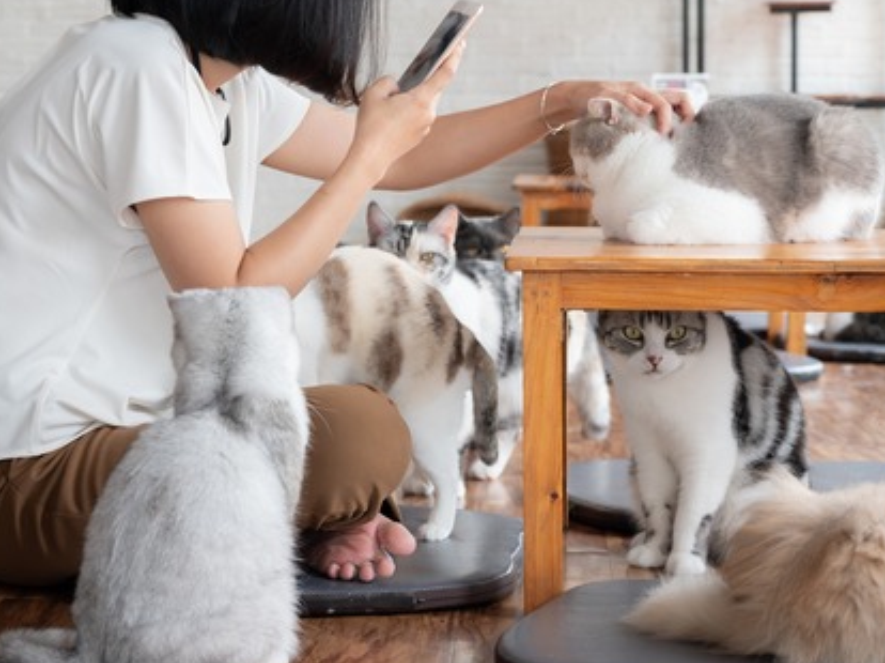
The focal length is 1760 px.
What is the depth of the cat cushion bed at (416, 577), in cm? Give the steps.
Edges: (298, 574), (521, 554)
Real span ≈ 32.7 cm
Span in pixels = √((521 − 298)² + (574 − 554)²) = 224 px
Depth = focal length × real span ÷ span in pixels = 1760 × 32.7 ÷ 224 = 256.9 cm
